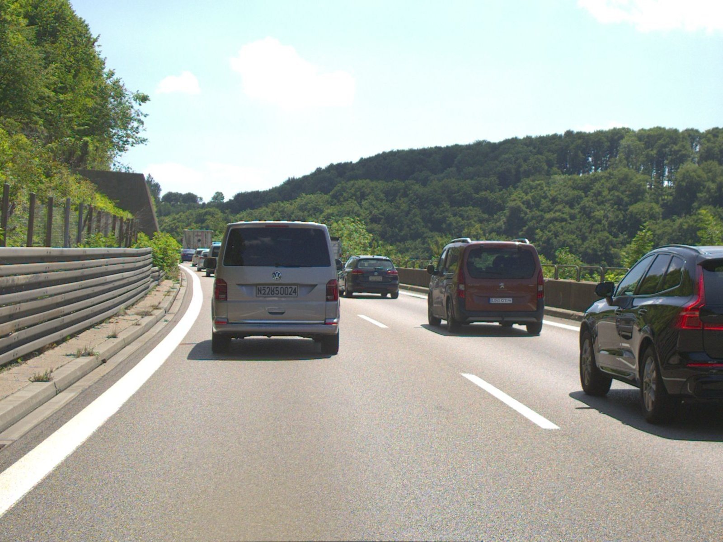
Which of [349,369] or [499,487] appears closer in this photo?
[499,487]

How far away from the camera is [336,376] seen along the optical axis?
18871 millimetres

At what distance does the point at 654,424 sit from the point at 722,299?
1275 mm

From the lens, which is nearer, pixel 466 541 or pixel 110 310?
pixel 466 541

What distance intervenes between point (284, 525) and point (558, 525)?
1537 millimetres

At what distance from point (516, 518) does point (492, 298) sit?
19877 mm

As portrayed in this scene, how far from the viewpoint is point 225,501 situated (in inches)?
367

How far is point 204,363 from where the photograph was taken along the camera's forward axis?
67.0 feet

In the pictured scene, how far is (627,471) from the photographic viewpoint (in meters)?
11.0

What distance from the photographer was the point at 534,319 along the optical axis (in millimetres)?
28774

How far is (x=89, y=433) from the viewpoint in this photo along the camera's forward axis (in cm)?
1286

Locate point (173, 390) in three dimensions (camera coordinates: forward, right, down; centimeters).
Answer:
(1672, -203, 129)

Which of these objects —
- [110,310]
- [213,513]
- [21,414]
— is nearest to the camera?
[213,513]

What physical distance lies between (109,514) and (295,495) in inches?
52.6

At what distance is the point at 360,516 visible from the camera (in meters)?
8.91

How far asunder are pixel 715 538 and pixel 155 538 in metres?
3.04

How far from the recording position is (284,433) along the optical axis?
42.3 ft

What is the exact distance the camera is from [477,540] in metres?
8.21

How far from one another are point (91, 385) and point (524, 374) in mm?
5657

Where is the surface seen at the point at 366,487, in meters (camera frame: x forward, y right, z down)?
(10.10, 0.03, 1.40)

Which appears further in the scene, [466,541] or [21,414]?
[21,414]

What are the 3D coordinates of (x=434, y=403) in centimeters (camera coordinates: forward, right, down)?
(1569, 74, 133)

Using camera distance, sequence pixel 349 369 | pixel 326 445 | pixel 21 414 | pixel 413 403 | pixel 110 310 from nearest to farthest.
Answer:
1. pixel 326 445
2. pixel 21 414
3. pixel 413 403
4. pixel 349 369
5. pixel 110 310
